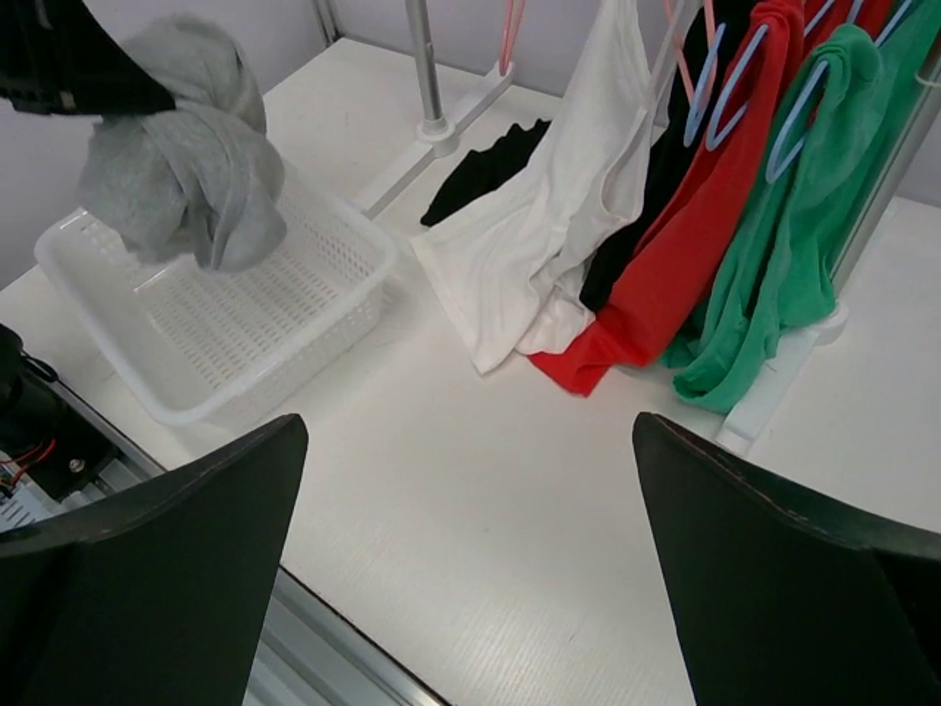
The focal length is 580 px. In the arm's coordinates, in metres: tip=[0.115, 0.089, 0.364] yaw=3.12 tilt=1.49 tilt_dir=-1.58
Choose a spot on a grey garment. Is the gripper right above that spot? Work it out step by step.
Grey garment: pixel (184, 180)
Going straight down, the gripper lands at: (517, 644)
Gap right in the image ≈ -0.236 m
Gap up in the image ≈ 0.296 m
Image right, in the arm's axes = (cos(yaw), sin(yaw)) = (cos(3.12), sin(3.12)) = (-1.000, 0.022)
Image up, in the arm's axes = (-sin(yaw), cos(yaw)) = (-0.022, -1.000)
Move = gap right * image right + gap up * image up = -0.236 * (-1.000, 0.022) + 0.296 * (-0.022, -1.000) = (0.229, -0.301) m
Target = tip + move = (0.115, 0.089) + (0.229, -0.301) = (0.344, -0.212) m
Length of the move = sqrt(0.229^2 + (-0.301)^2) = 0.378 m
Lined up (within 0.02 m)? 0.378 >= 0.02, so no
